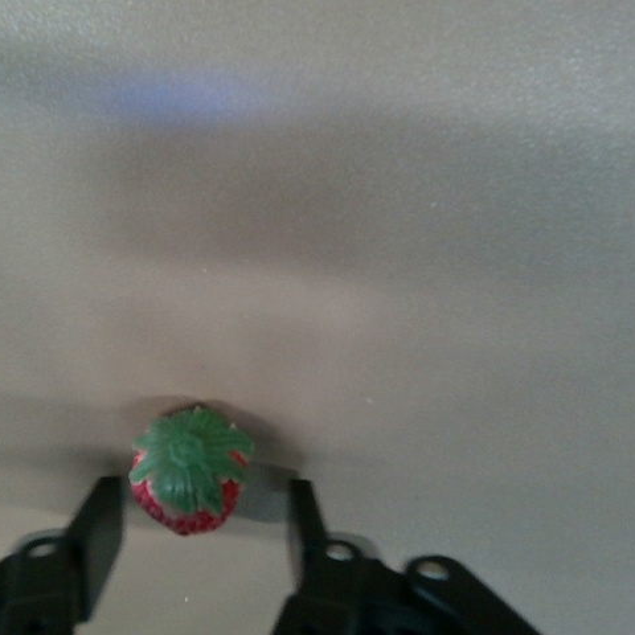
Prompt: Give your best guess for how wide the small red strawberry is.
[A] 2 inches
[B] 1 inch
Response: B

